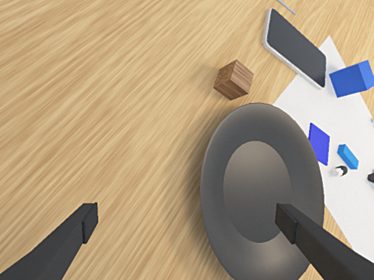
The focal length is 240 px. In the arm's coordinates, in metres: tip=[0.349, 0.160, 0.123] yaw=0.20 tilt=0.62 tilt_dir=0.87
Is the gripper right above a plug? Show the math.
Plug: at (340, 171)
Where the gripper would land, going straight down: (128, 199)
Offset right in the image ≈ 0.361 m
Offset up in the image ≈ 0.033 m
Image right, in the arm's axes = (cos(yaw), sin(yaw)) = (cos(0.20), sin(0.20)) = (0.980, 0.199)
Image up, in the arm's axes = (-sin(yaw), cos(yaw)) = (-0.199, 0.980)
Move = offset right × image right + offset up × image up = 0.361 × (0.980, 0.199) + 0.033 × (-0.199, 0.980) = (0.347, 0.104) m
Goal = tip + move = (0.349, 0.160) + (0.347, 0.104) = (0.696, 0.264) m
Length of the move = √(0.347² + 0.104²) = 0.362 m
Lined up (within 0.02 m)? 0.362 ≥ 0.02, so no
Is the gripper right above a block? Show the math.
Block: at (234, 80)
Where the gripper would land, going straight down: (128, 199)
Offset right in the image ≈ 0.110 m
Offset up in the image ≈ 0.131 m
Image right, in the arm's axes = (cos(yaw), sin(yaw)) = (cos(0.20), sin(0.20)) = (0.980, 0.199)
Image up, in the arm's axes = (-sin(yaw), cos(yaw)) = (-0.199, 0.980)
Move = offset right × image right + offset up × image up = 0.110 × (0.980, 0.199) + 0.131 × (-0.199, 0.980) = (0.082, 0.150) m
Goal = tip + move = (0.349, 0.160) + (0.082, 0.150) = (0.431, 0.310) m
Length of the move = √(0.082² + 0.150²) = 0.171 m
Lined up (within 0.02 m)? 0.171 ≥ 0.02, so no
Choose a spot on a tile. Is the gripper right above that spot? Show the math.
Tile: at (319, 143)
Where the gripper would land, going straight down: (128, 199)
Offset right in the image ≈ 0.324 m
Offset up in the image ≈ 0.078 m
Image right, in the arm's axes = (cos(yaw), sin(yaw)) = (cos(0.20), sin(0.20)) = (0.980, 0.199)
Image up, in the arm's axes = (-sin(yaw), cos(yaw)) = (-0.199, 0.980)
Move = offset right × image right + offset up × image up = 0.324 × (0.980, 0.199) + 0.078 × (-0.199, 0.980) = (0.302, 0.141) m
Goal = tip + move = (0.349, 0.160) + (0.302, 0.141) = (0.651, 0.301) m
Length of the move = √(0.302² + 0.141²) = 0.333 m
Lined up (within 0.02 m)? 0.333 ≥ 0.02, so no
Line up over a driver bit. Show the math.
Driver bit: at (278, 0)
Where the gripper would land, going straight down: (128, 199)
Offset right in the image ≈ 0.249 m
Offset up in the image ≈ 0.318 m
Image right, in the arm's axes = (cos(yaw), sin(yaw)) = (cos(0.20), sin(0.20)) = (0.980, 0.199)
Image up, in the arm's axes = (-sin(yaw), cos(yaw)) = (-0.199, 0.980)
Move = offset right × image right + offset up × image up = 0.249 × (0.980, 0.199) + 0.318 × (-0.199, 0.980) = (0.181, 0.361) m
Goal = tip + move = (0.349, 0.160) + (0.181, 0.361) = (0.530, 0.521) m
Length of the move = √(0.181² + 0.361²) = 0.404 m
Lined up to begin with (within 0.02 m)? 0.404 ≥ 0.02, so no
